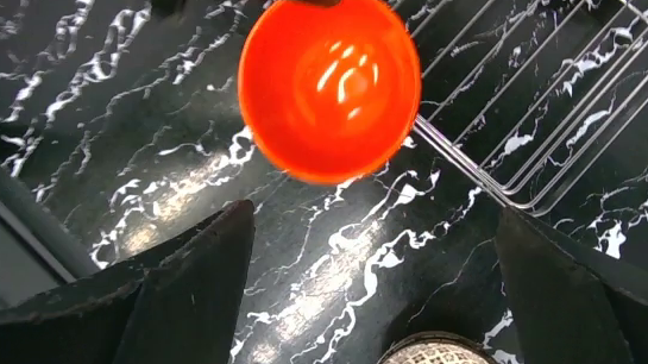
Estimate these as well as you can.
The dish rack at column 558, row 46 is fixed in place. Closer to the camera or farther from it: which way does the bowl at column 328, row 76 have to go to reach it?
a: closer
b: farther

b

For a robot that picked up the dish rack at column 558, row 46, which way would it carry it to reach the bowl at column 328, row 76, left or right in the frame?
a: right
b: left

b

